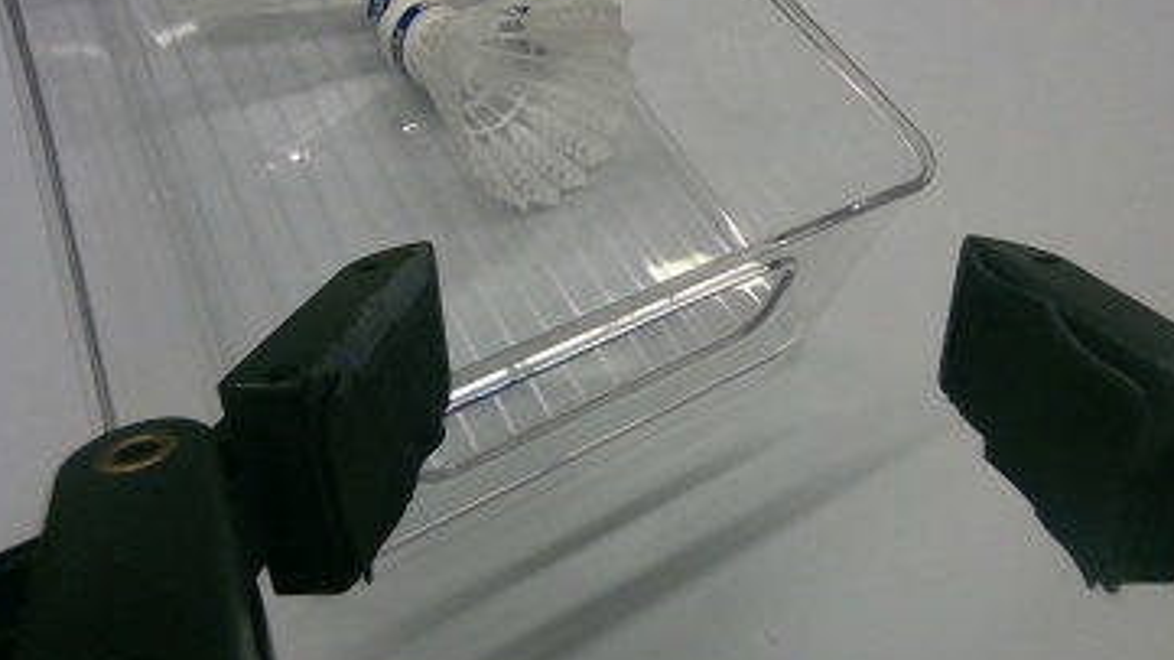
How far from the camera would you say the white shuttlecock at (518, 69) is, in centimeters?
Depth: 21.9 cm.
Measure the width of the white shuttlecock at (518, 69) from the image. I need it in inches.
Approximately 2.4 in.
